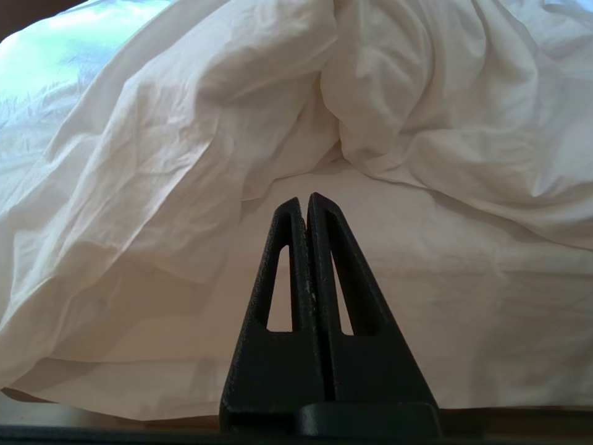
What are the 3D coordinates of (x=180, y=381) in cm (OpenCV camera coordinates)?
(-14.6, 19.9, 49.5)

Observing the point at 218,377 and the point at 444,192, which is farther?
the point at 218,377

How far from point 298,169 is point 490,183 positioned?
0.184m

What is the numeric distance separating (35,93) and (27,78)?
0.044 metres

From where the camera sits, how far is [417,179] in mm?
433

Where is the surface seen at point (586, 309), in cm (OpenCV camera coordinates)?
(29.5, 8.9, 43.4)

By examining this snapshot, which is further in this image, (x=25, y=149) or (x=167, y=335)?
(x=167, y=335)

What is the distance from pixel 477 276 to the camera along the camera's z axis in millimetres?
412

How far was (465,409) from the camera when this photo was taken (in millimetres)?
517

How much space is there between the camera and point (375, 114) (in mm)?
386

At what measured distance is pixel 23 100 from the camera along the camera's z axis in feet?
1.482

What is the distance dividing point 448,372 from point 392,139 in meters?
0.278

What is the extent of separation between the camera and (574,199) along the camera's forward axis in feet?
1.238

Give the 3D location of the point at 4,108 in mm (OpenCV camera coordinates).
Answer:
(-336, -131, 443)

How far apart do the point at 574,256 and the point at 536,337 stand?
10.6 cm

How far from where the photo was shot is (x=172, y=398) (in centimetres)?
49.8

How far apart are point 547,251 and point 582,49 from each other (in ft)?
0.768

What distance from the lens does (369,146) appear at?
0.420 metres

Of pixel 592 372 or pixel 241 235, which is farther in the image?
pixel 592 372

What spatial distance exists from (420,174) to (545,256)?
142 mm

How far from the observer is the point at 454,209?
416 millimetres
